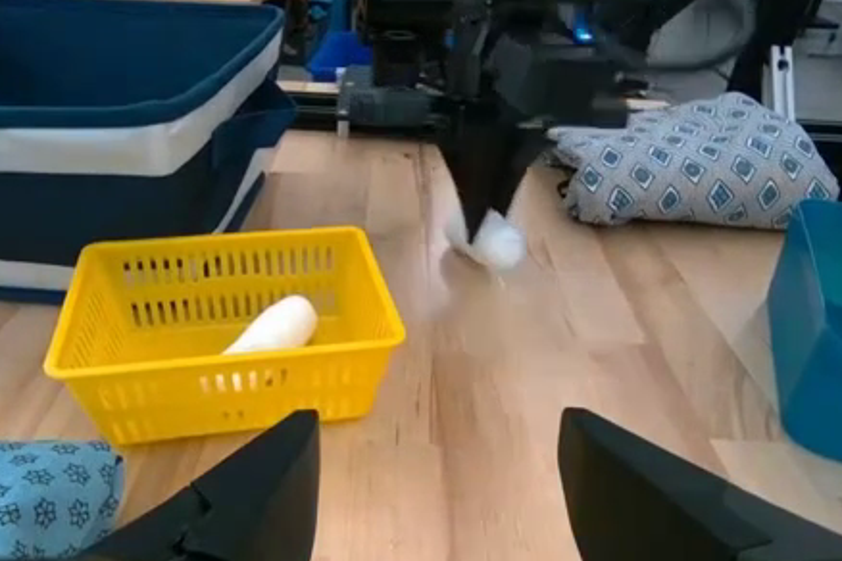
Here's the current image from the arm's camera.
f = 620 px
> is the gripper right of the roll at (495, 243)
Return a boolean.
false
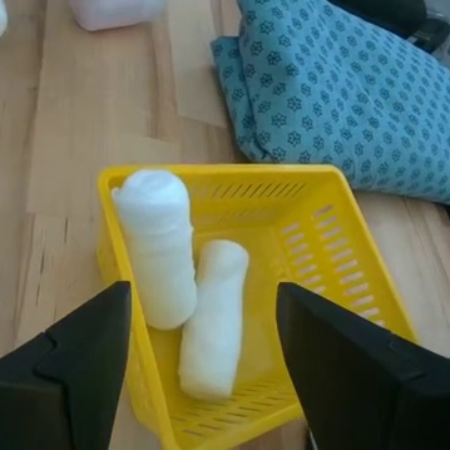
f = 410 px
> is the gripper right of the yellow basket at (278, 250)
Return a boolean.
false
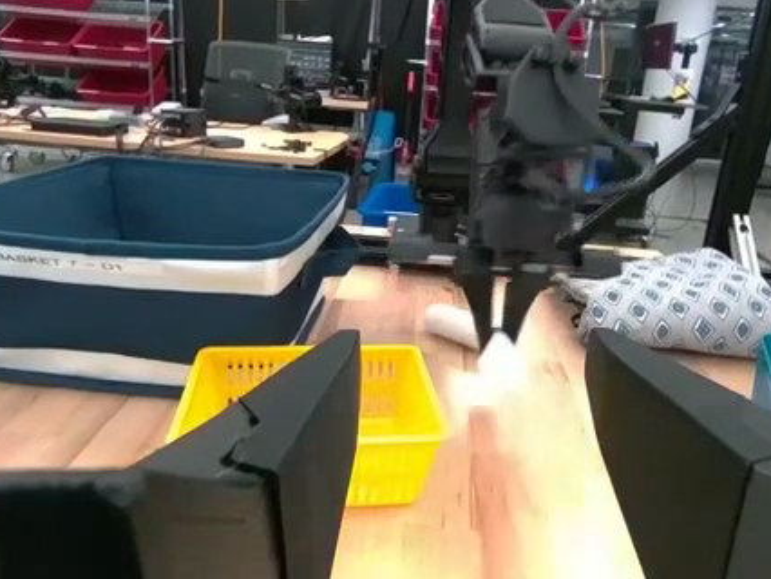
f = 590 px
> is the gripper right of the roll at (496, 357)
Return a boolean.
false
